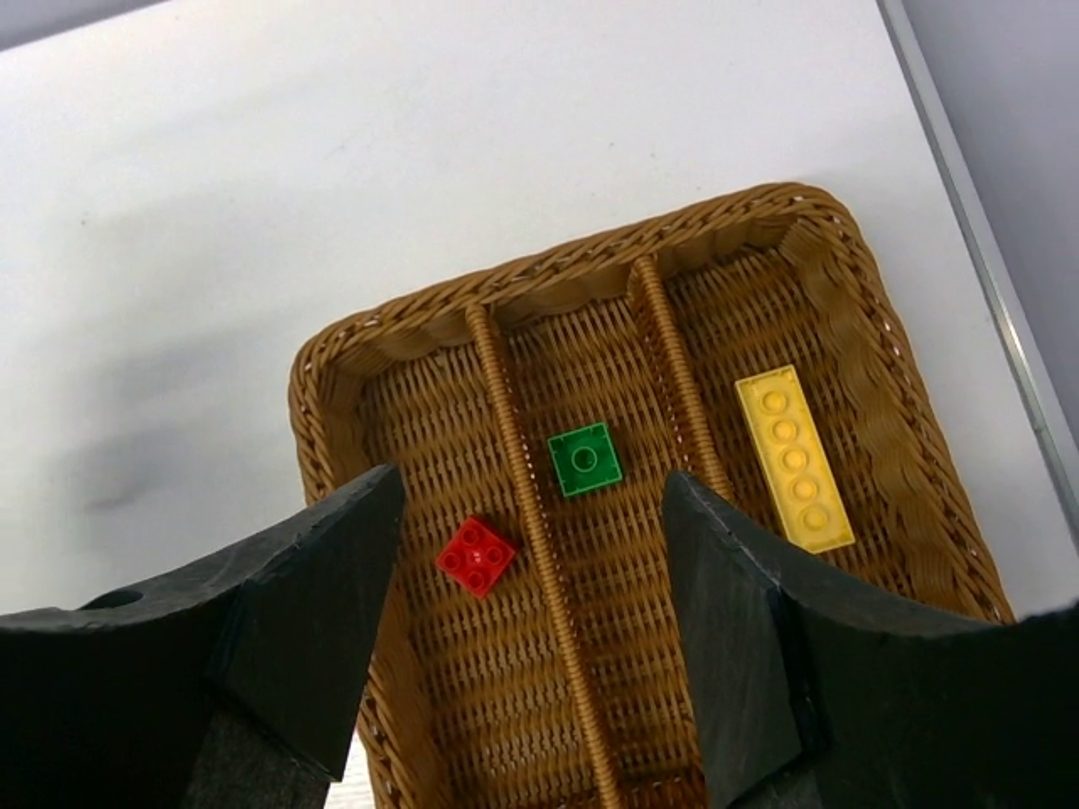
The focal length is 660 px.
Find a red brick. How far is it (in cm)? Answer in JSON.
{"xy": [477, 555], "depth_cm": 34.0}
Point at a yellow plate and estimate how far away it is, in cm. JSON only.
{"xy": [793, 457], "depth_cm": 34.0}
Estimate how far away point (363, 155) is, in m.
0.41
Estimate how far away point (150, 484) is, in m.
0.40
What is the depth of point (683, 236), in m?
0.32
